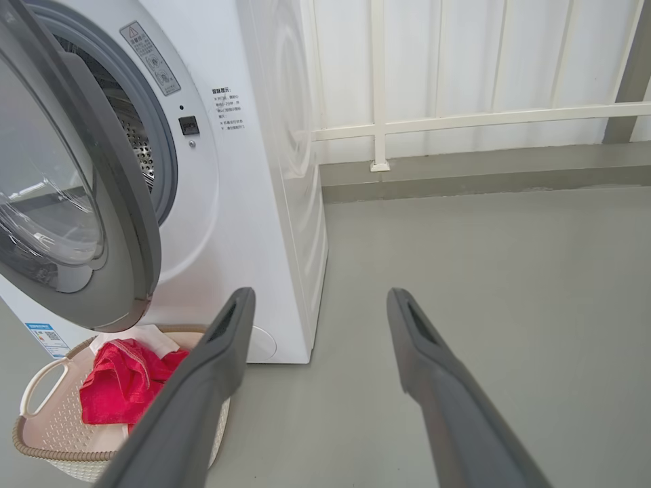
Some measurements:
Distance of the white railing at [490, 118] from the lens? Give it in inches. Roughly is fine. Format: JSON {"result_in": 49}
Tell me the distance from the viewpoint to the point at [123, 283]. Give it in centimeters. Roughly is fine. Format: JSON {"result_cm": 36}
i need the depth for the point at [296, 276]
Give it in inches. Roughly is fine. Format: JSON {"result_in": 22}
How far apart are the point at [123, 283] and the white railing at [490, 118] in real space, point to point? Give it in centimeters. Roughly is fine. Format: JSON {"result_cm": 131}
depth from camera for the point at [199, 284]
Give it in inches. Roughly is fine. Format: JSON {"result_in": 21}
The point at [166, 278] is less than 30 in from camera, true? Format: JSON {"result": true}
